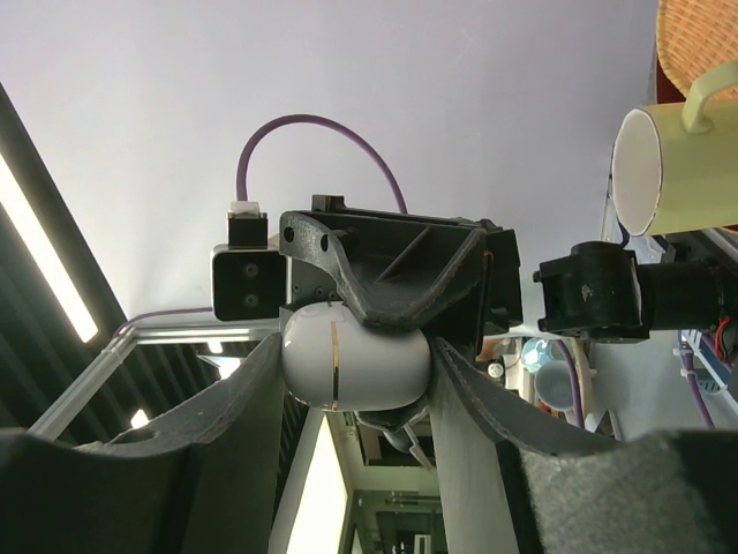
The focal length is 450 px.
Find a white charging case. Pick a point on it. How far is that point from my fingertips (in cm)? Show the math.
Where the fingertips would meet: at (361, 341), depth ≈ 14.9 cm
White charging case: at (341, 366), depth ≈ 12.4 cm
Forward = object depth - fingertip depth = 12.4 - 14.9 = -2.5 cm
Right of the fingertips ≈ -0.5 cm
Down from the fingertips ≈ 0.4 cm
Distance = sqrt(forward^2 + right^2 + down^2) = sqrt((-2.5)^2 + (-0.5)^2 + 0.4^2) = 2.6 cm
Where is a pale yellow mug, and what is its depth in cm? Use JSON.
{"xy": [675, 155], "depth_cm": 25.8}
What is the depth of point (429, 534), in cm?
449.2
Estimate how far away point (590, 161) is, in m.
0.659
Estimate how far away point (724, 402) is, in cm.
40.7
